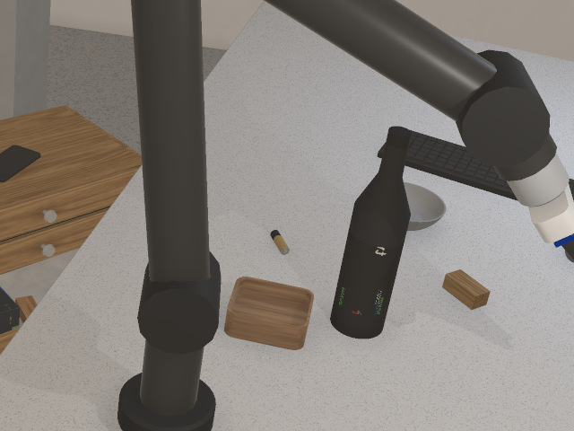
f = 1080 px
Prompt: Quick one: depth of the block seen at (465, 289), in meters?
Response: Looks like 1.59 m.

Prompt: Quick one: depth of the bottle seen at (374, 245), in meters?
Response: Looks like 1.41 m.

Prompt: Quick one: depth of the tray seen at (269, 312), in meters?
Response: Looks like 1.50 m.

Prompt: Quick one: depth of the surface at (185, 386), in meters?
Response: Looks like 1.22 m.

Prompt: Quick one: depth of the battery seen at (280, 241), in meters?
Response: Looks like 1.65 m.

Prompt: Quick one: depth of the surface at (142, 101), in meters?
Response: Looks like 1.06 m.

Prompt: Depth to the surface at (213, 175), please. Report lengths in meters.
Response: Looks like 1.83 m.

